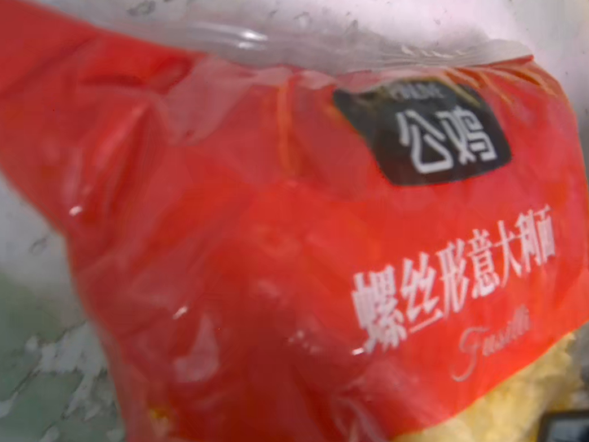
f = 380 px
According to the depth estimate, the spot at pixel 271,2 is 11.6 cm from the camera.
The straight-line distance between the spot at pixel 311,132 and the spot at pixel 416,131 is 2.5 cm.
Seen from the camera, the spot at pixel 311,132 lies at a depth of 7.4 cm.
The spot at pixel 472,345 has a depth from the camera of 8.2 cm.
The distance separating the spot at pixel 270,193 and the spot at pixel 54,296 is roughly 5.5 cm.
